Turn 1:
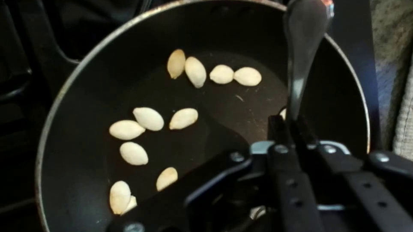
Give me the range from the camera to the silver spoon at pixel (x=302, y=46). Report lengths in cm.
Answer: about 14.0 cm
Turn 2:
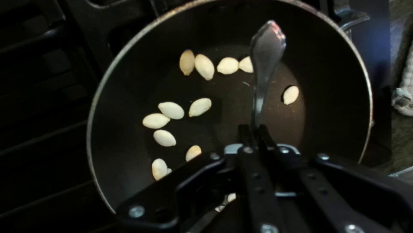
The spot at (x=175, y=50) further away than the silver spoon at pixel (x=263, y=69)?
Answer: yes
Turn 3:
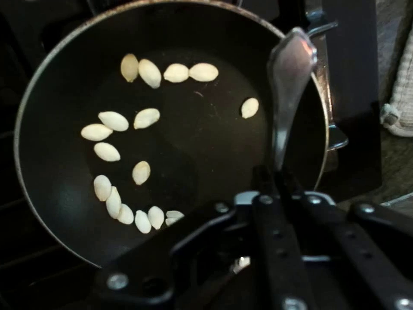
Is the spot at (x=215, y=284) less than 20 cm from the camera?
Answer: yes
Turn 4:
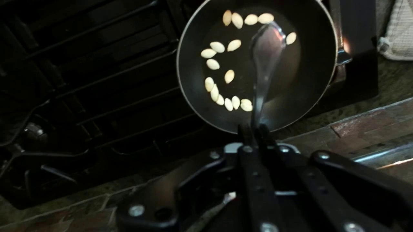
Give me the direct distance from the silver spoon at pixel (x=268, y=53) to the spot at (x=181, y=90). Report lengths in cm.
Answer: about 18.0 cm
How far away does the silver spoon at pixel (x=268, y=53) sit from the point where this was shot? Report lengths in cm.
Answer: about 14.0 cm
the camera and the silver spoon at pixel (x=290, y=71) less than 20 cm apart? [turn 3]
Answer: yes
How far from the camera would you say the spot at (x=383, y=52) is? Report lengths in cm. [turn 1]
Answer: about 31.7 cm
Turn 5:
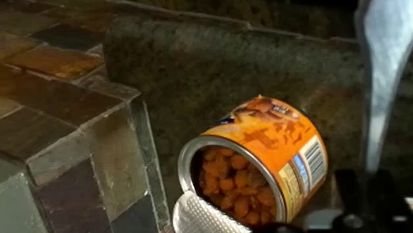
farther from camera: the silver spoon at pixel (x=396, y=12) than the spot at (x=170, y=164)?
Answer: no
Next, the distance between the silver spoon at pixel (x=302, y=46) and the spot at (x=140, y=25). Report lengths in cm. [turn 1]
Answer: about 8.3 cm
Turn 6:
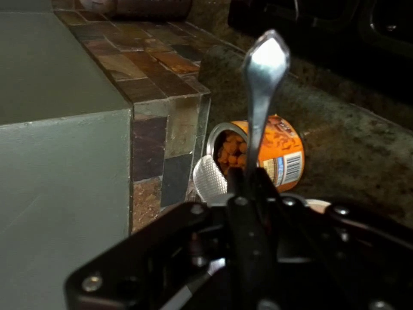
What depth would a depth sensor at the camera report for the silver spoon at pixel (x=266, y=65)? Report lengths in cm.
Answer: about 13.7 cm
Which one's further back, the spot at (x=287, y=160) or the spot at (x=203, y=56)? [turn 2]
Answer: the spot at (x=203, y=56)
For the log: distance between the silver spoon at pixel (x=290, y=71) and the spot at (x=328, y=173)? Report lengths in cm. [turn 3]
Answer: about 22.5 cm
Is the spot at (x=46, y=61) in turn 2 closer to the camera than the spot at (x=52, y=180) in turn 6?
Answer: yes
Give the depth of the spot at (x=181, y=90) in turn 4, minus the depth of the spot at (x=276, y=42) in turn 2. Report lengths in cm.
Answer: 17.4 cm
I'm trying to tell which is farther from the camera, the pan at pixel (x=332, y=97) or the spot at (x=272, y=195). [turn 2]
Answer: the pan at pixel (x=332, y=97)
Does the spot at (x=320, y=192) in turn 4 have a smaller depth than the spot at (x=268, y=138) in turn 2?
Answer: yes
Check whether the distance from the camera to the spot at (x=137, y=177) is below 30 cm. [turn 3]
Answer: yes
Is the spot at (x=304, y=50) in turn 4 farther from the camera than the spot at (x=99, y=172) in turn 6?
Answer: no
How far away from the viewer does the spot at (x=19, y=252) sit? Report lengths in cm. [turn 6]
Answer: about 40.7 cm
